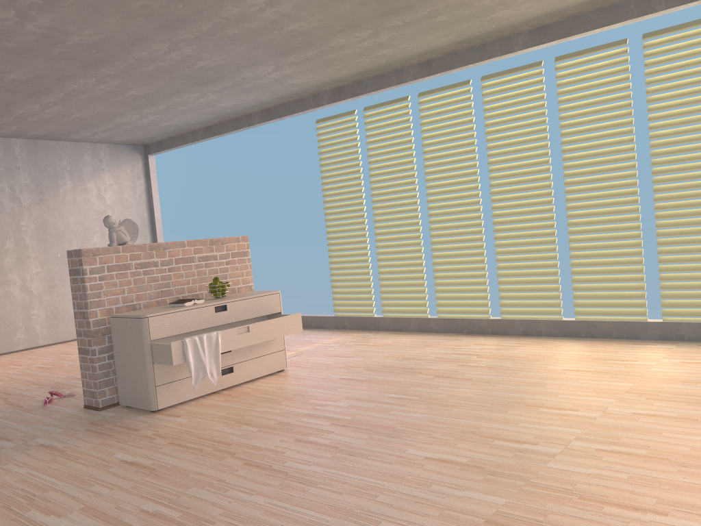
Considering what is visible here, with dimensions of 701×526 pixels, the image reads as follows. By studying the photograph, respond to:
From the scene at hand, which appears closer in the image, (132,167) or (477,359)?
(477,359)

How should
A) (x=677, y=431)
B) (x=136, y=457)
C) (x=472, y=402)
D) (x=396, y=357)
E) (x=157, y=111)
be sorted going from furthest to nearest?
(x=157, y=111) > (x=396, y=357) > (x=472, y=402) > (x=136, y=457) > (x=677, y=431)

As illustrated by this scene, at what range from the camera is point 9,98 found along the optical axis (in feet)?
17.7

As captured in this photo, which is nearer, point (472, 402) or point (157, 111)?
point (472, 402)

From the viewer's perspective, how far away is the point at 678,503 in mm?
2007

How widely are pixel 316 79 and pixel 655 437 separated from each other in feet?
14.1

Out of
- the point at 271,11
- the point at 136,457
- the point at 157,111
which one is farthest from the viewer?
the point at 157,111

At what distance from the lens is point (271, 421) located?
335 centimetres

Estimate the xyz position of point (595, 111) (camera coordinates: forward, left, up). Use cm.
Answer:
(461, -186, 115)

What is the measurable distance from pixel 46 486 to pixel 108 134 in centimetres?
556

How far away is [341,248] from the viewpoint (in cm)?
635

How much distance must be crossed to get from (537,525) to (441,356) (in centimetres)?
267

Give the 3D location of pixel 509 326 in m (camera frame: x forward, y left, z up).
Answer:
(5.19, -1.36, -0.54)

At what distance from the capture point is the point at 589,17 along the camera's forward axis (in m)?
4.54

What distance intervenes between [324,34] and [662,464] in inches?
140

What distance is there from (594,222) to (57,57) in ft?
13.8

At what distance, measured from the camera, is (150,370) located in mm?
3734

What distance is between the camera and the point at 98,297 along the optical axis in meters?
3.96

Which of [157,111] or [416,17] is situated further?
[157,111]

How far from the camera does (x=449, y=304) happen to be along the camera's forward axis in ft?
18.3

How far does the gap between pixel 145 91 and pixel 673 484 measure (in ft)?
16.9

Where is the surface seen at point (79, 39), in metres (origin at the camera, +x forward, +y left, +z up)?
(4.10, 1.83, 1.51)

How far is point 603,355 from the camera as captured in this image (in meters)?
4.16
